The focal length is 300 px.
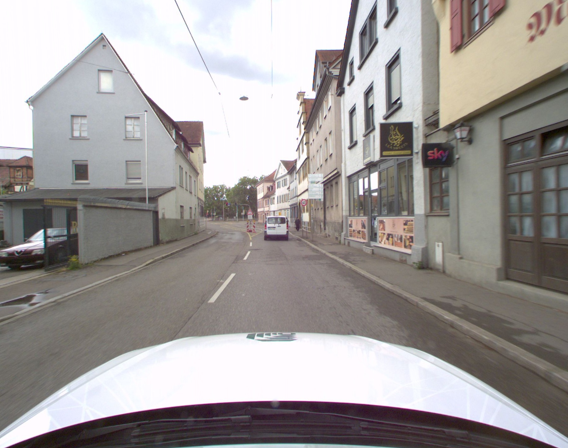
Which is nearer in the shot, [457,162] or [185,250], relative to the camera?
[457,162]

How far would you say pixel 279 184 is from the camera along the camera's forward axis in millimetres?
63951

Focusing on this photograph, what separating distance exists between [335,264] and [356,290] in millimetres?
4135

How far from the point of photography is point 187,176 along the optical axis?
2819 cm

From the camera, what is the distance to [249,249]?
52.7ft

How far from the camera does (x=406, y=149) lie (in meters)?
8.15

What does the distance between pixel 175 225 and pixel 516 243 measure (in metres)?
20.2

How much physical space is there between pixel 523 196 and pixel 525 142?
920 mm

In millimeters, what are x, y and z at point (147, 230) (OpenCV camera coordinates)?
(-7653, 347, 16314)

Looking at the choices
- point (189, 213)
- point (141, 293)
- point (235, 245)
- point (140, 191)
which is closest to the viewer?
point (141, 293)

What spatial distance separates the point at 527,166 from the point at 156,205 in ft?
57.5

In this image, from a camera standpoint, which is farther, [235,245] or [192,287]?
[235,245]

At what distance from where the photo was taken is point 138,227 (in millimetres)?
15022

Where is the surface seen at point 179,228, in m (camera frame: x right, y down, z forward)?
(-8.31, 0.38, 23.32)

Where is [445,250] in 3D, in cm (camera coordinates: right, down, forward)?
(397, 65, 774)

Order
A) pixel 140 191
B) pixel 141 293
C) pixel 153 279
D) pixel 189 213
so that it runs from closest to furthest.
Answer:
pixel 141 293 → pixel 153 279 → pixel 140 191 → pixel 189 213

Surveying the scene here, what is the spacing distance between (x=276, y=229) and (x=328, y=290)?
1550 cm

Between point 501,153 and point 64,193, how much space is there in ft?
75.7

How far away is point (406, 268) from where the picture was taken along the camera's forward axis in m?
8.66

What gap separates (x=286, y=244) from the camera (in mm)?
19633

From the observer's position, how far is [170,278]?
816cm

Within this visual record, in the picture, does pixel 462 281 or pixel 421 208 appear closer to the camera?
pixel 462 281

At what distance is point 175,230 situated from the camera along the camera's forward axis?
21.7 metres
